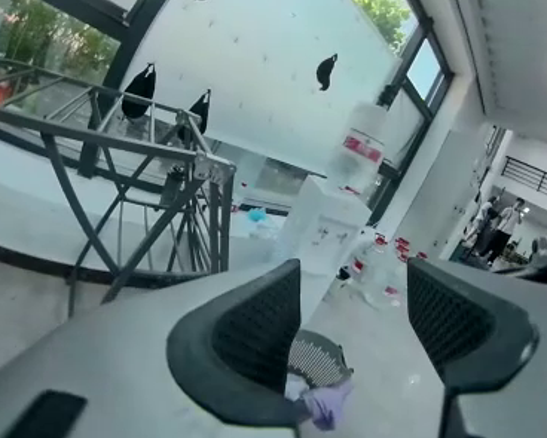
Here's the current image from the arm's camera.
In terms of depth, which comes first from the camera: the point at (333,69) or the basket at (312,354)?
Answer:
the basket at (312,354)
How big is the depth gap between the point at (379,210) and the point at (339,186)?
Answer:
1.384 metres
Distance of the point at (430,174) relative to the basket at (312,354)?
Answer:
2.055 metres
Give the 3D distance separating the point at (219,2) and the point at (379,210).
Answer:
2.426 metres
